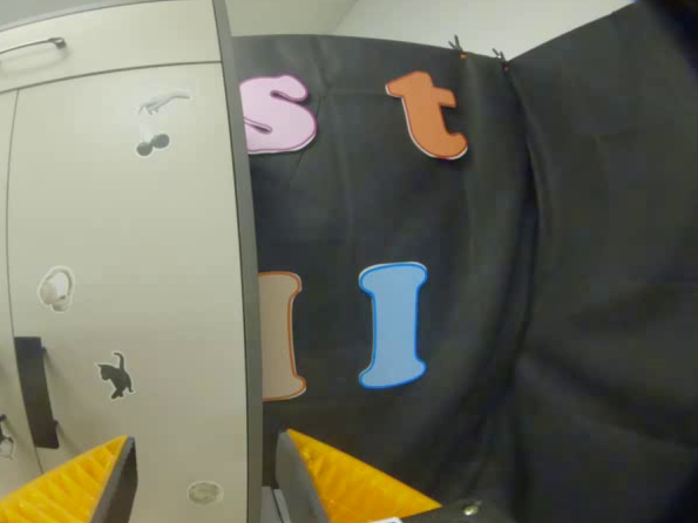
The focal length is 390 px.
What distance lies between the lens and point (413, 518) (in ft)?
0.248

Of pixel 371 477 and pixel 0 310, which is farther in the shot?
pixel 0 310

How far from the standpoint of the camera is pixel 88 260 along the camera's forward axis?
0.300m

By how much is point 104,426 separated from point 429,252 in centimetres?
70.3

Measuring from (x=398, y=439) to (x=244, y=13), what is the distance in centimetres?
263.7

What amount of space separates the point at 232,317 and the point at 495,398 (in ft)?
2.672

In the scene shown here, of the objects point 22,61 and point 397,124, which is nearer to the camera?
point 22,61

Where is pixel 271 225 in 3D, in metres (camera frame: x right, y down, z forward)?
(-0.155, -0.083, 0.756)

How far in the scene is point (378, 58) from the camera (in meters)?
0.877

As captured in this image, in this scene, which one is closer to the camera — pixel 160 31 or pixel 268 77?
pixel 160 31

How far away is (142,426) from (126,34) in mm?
530

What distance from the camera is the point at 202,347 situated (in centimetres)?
34.1

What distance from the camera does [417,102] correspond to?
85.6 cm

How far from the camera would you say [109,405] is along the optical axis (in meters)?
0.299

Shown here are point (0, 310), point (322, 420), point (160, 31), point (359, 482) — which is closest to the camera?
point (359, 482)

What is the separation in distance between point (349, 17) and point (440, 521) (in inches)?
115.99

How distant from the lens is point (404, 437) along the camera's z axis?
823mm

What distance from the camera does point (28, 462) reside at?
0.830 ft

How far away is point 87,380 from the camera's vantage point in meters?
0.291

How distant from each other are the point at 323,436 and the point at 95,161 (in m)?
0.769

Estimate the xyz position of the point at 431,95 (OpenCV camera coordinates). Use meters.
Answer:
(0.248, -0.463, 0.873)

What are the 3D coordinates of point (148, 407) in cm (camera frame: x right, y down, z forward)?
(-19.2, 17.1, 31.5)

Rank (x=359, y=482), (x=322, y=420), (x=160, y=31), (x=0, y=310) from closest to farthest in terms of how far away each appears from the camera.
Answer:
(x=359, y=482) < (x=0, y=310) < (x=160, y=31) < (x=322, y=420)
